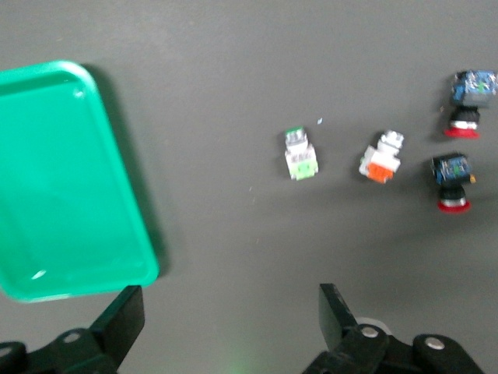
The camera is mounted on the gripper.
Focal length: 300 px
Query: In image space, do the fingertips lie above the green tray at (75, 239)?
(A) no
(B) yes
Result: A
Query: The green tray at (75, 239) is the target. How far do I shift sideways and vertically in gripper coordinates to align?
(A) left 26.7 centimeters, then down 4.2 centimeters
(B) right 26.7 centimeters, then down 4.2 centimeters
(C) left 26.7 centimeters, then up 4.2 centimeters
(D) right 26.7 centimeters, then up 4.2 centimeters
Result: A
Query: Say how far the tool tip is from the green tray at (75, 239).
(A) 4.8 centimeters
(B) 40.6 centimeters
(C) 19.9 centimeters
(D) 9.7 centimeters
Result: B
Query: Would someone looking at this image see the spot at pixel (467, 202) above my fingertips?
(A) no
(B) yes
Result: B
